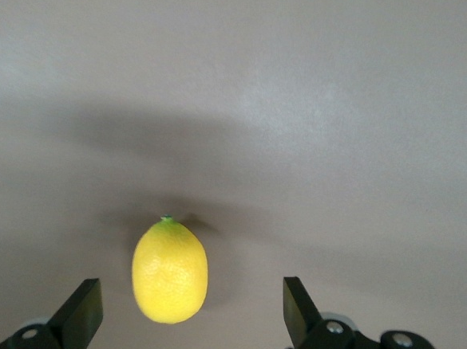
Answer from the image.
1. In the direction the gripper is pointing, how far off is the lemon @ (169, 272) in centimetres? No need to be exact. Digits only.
4
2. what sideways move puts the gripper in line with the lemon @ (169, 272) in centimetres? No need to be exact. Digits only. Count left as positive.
+2
